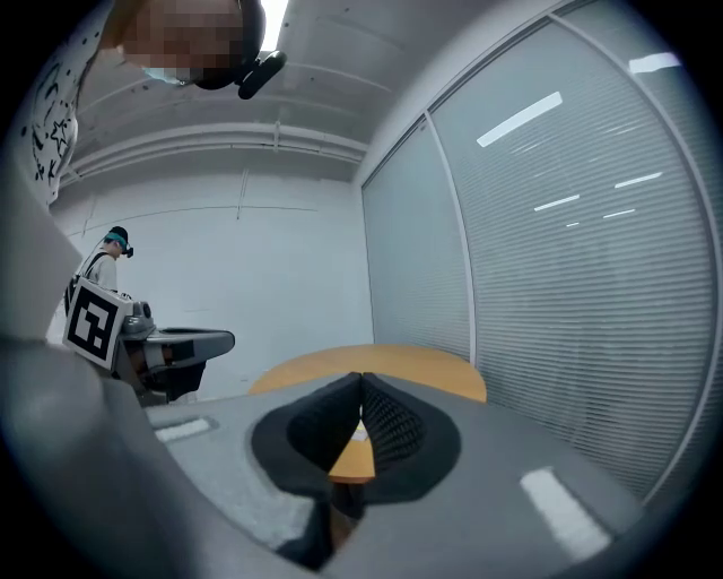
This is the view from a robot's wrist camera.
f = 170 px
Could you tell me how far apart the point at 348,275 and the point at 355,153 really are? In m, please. 1.51
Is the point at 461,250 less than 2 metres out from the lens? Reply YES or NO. YES
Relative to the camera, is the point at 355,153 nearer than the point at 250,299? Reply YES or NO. NO
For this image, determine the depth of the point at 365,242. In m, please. 1.85
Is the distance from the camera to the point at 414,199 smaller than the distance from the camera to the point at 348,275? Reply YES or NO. YES
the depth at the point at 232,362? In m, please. 1.31
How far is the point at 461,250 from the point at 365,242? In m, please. 1.16
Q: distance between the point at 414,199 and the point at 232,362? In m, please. 2.14
